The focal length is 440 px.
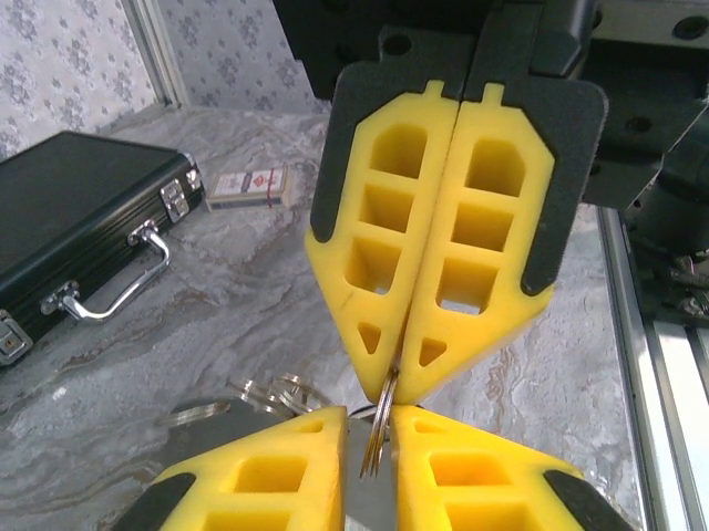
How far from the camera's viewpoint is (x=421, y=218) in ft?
0.280

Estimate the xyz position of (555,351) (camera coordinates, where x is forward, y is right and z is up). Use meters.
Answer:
(0.326, 0.147, -0.064)

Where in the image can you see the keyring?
(378, 433)

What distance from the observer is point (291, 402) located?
11.91 inches

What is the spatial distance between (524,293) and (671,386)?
0.295 m

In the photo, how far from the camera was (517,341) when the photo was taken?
13.17 inches

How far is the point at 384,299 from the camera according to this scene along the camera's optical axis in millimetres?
89

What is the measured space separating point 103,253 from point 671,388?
470mm

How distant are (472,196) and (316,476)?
0.181 feet

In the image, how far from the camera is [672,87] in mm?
101

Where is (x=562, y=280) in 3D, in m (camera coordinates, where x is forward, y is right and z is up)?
(0.379, 0.177, -0.012)

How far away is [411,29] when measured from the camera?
0.298 ft

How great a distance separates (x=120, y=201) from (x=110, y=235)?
33 mm

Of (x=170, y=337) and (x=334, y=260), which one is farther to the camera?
(x=170, y=337)

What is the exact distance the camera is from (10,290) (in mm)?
327

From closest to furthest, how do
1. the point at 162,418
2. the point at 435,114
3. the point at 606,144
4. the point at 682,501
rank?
the point at 435,114, the point at 606,144, the point at 682,501, the point at 162,418

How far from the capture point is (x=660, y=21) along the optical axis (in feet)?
0.302
